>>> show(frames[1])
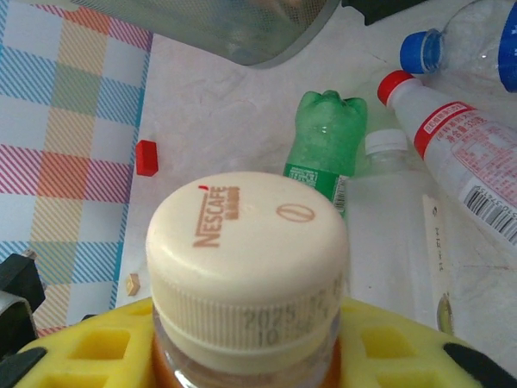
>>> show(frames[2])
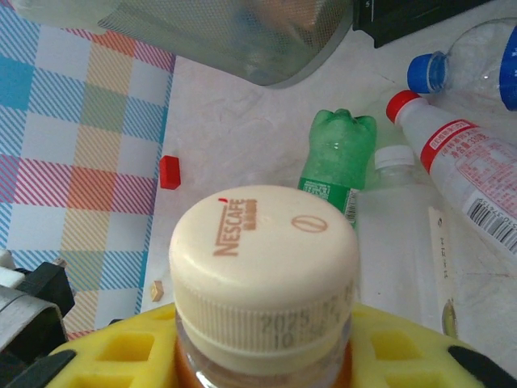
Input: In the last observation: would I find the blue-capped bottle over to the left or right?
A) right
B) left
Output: A
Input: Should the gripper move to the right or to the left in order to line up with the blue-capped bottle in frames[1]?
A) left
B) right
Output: B
